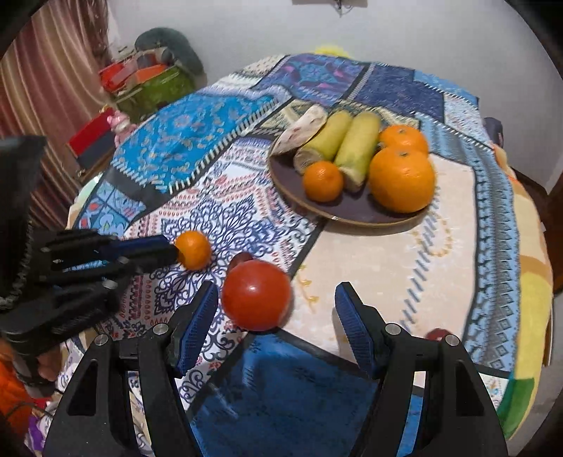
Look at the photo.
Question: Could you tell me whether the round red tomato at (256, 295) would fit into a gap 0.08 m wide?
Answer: yes

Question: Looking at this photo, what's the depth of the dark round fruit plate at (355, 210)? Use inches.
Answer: approx. 7.4 in

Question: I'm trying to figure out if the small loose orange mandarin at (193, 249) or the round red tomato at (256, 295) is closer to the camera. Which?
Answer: the round red tomato

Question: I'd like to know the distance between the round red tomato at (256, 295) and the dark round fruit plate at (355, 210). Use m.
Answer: approx. 0.120 m

